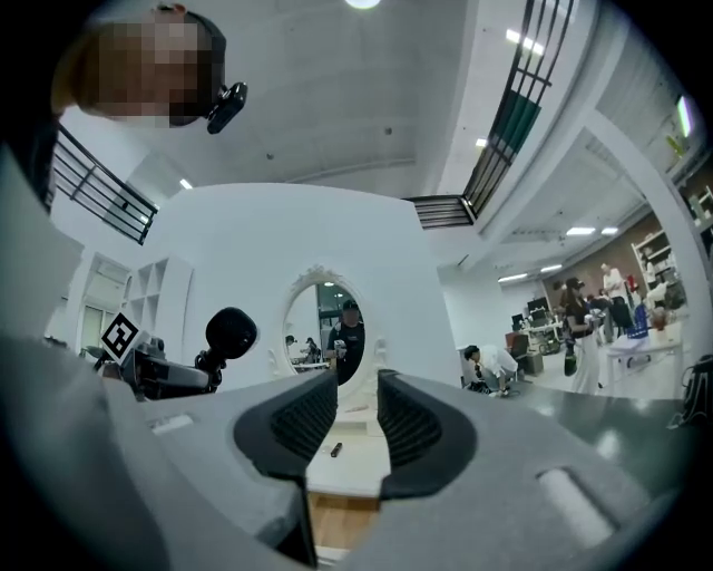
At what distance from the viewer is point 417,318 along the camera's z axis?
2.748ft

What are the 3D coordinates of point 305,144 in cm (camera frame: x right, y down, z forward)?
(-131.9, -361.3, 343.2)

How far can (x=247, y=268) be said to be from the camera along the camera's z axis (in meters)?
1.037

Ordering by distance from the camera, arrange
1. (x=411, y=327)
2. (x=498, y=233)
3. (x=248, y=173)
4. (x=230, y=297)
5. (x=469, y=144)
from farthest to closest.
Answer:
(x=248, y=173) > (x=469, y=144) > (x=498, y=233) > (x=230, y=297) > (x=411, y=327)

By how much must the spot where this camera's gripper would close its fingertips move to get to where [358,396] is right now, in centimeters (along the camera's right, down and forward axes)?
(1.0, 46.9, 60.4)

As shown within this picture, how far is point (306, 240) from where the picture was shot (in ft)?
3.442

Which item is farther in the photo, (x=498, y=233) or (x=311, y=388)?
(x=498, y=233)

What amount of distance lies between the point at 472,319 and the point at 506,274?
211.1 centimetres

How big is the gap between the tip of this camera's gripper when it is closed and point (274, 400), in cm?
5.3

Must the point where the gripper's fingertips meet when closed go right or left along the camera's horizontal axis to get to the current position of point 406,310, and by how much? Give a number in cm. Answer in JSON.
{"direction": "right", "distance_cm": 26.1}

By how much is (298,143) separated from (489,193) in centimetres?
445.4

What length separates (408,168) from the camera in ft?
14.567

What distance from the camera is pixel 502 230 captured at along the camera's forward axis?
83.99 inches

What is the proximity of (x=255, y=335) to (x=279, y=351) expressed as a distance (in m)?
0.729

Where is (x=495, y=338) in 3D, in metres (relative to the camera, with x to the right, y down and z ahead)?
(3.509, 1.337, 3.472)

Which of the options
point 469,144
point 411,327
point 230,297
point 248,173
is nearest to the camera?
point 411,327

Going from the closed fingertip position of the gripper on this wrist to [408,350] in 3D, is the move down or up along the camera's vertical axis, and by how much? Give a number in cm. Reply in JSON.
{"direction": "down", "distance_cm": 27.0}

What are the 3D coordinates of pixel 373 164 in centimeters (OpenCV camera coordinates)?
(47.5, -355.7, 427.3)

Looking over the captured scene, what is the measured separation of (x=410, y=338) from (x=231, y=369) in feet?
3.463

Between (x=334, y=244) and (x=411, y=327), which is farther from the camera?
(x=334, y=244)

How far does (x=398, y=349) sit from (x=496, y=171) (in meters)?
3.243

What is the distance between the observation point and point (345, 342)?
2.864 ft

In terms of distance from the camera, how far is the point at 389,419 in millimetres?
83

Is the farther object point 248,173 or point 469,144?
point 248,173

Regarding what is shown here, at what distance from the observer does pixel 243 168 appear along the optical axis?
3.592 m

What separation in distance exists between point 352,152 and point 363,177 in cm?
87.6

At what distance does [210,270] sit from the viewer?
107.7cm
